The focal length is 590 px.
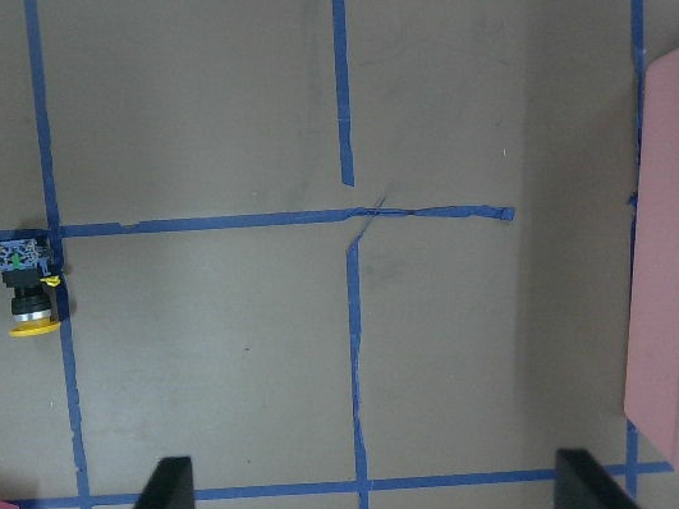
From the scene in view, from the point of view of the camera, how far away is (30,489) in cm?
51.0

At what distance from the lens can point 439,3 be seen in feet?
1.532

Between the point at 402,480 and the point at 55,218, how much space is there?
0.367 meters

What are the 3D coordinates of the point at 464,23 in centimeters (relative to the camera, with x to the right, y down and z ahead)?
(9.9, -18.2, 47.0)

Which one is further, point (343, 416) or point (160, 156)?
point (343, 416)

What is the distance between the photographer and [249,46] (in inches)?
18.38

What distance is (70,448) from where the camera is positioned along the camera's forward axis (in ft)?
1.661

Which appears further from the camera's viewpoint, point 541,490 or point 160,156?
point 541,490

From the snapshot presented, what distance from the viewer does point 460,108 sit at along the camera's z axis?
47.9 cm

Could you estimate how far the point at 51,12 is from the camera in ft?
1.504

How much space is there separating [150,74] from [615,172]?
1.258ft

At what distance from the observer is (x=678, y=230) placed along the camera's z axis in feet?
1.404

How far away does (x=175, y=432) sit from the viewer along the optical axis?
0.507 meters

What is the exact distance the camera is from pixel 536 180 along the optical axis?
0.488 metres

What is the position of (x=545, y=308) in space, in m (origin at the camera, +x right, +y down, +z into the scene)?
(0.172, 0.046, 0.503)

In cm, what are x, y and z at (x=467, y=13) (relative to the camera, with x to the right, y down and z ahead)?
(10.0, -19.0, 46.9)

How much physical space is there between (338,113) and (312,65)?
0.042 meters

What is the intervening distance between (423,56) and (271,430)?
33.4 cm

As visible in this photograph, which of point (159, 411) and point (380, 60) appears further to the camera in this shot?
point (159, 411)

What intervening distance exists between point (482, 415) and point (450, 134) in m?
0.239

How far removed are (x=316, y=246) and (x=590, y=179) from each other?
0.230 m
